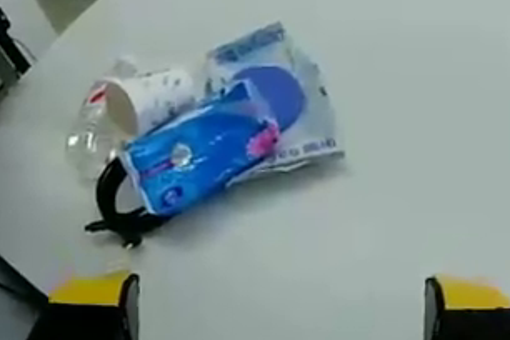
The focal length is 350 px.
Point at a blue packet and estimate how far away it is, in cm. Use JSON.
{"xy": [182, 162], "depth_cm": 29.0}
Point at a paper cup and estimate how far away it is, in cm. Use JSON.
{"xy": [140, 102], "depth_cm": 31.9}
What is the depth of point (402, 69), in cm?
36.2
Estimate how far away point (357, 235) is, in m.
0.255
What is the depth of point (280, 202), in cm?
29.1
